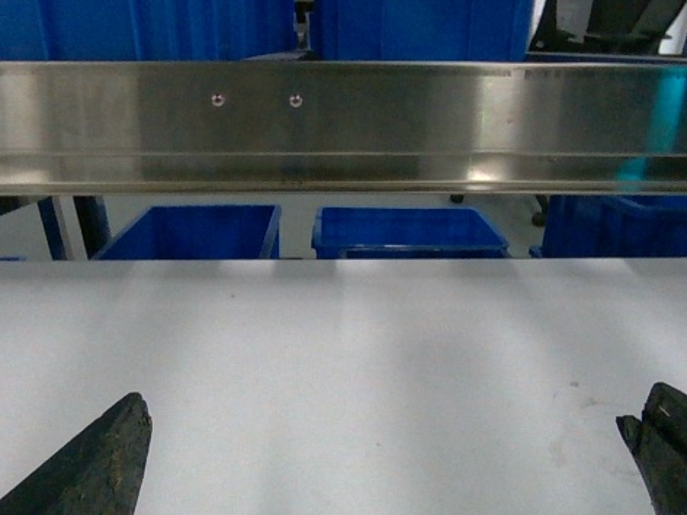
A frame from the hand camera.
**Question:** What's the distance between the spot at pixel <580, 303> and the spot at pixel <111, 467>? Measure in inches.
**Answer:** Looks like 18.2 inches.

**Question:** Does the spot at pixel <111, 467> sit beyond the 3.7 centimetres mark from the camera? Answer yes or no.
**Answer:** yes

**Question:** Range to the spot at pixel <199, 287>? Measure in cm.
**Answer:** Its depth is about 49.6 centimetres.

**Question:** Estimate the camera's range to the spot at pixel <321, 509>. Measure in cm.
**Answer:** The depth is 30.3 centimetres.

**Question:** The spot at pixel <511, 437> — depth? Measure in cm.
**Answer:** 35.1 centimetres.

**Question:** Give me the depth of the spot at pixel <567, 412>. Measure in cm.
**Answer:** Maybe 37.0 centimetres.

